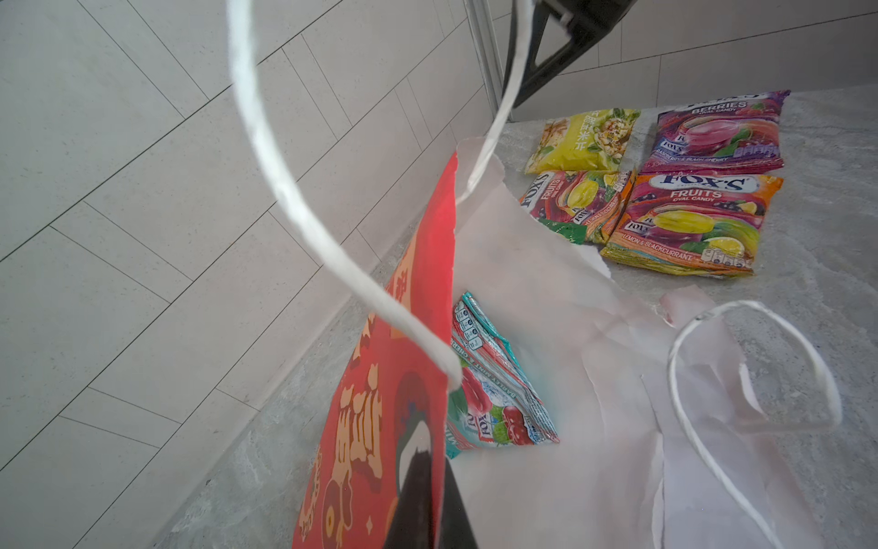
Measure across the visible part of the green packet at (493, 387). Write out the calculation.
Physical span: about 13.0 cm
Endpoints: (482, 311), (502, 446)
Span in pixels = sqrt((502 - 482)^2 + (446 - 311)^2) = 136 px
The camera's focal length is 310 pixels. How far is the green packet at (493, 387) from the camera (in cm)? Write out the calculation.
Distance = focal length * physical span / span in pixels = 310 * 13.0 / 136 = 29.6 cm
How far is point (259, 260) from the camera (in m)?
0.488
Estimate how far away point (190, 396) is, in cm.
47.4
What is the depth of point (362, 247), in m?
0.608
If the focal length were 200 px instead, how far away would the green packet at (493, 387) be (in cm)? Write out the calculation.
Distance = focal length * physical span / span in pixels = 200 * 13.0 / 136 = 19.1 cm
